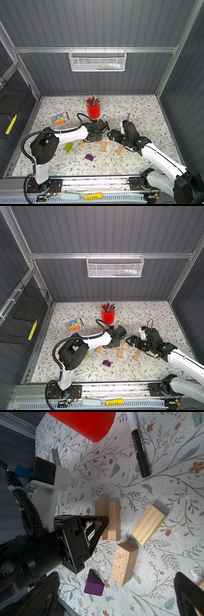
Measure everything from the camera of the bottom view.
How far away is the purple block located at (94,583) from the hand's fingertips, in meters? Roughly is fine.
roughly 0.20 m

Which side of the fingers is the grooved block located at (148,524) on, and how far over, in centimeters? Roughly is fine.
right: 5 cm

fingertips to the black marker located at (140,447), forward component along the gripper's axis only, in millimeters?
roughly 161 mm

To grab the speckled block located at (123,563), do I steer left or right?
right

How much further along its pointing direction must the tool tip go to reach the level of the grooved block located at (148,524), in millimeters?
roughly 95 mm

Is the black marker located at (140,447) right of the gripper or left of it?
right

